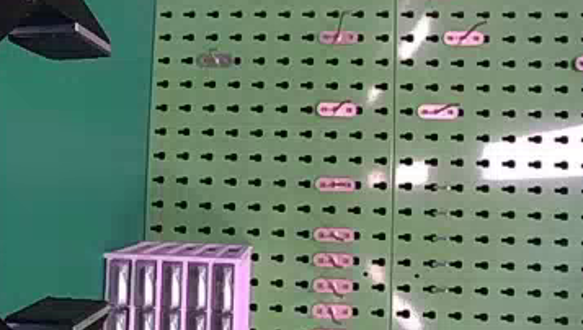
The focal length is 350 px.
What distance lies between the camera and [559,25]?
0.73 m

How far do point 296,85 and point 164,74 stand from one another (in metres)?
0.27

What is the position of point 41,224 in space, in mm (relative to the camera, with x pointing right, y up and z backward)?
(-302, -72, -406)

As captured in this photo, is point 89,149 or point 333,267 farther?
point 333,267

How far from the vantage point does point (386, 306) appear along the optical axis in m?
0.69

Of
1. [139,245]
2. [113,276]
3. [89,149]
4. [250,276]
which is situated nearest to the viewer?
[89,149]

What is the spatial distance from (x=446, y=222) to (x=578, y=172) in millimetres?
272

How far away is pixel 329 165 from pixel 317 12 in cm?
31.5

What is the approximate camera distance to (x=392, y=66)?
0.72m

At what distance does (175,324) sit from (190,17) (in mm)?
610

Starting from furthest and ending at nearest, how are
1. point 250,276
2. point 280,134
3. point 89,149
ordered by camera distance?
point 280,134 > point 250,276 > point 89,149

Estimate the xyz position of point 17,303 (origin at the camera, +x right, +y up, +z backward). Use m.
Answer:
(-0.305, -0.153, -0.368)

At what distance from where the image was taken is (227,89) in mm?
718

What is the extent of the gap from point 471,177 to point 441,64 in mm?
230

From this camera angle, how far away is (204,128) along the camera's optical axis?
2.334ft

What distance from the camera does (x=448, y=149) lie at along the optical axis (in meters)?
0.71

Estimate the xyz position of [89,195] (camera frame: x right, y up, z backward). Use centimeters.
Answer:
(-30.1, -4.5, -50.4)

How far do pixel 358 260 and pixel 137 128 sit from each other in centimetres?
50.2

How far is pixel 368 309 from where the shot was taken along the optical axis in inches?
26.97

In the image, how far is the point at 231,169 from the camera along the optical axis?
0.71m

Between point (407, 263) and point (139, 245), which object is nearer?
point (139, 245)

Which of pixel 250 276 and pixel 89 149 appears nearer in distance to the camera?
pixel 89 149

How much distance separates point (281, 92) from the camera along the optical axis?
718mm
